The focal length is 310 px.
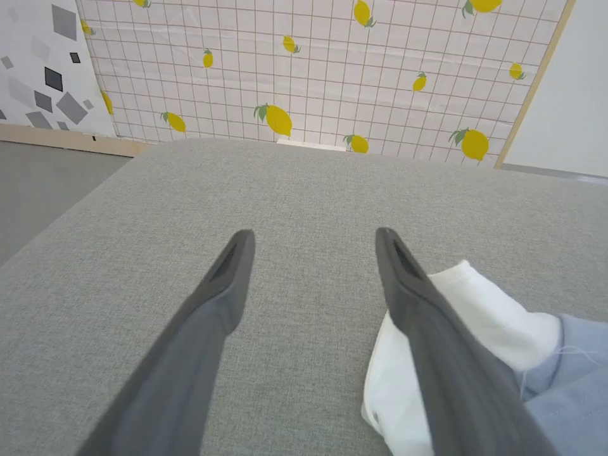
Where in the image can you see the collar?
(488, 310)

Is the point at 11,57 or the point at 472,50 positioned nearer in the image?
the point at 472,50

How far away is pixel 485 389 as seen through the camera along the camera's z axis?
5.6cm

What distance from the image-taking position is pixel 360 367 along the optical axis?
200mm

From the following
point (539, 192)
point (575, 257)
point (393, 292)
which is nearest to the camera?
point (393, 292)

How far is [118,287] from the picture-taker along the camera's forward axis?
24.1 cm

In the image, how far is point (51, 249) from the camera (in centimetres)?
27.8

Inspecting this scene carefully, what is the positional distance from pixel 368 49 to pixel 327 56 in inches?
4.23

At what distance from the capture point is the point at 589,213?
34.8cm

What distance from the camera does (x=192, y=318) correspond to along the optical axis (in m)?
0.072

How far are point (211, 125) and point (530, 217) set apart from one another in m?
0.906

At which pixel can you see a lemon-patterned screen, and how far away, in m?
(310,69), 0.829 m

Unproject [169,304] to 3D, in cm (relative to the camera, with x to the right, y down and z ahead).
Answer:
(-10.0, 5.7, 23.0)

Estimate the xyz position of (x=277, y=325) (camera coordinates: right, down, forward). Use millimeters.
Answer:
(-19, 69, 219)

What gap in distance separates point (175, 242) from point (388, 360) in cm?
20.3

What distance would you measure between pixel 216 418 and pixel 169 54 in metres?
0.969

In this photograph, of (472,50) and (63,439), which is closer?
(63,439)

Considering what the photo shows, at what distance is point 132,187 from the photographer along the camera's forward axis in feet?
1.174

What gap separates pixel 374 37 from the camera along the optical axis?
0.758 meters
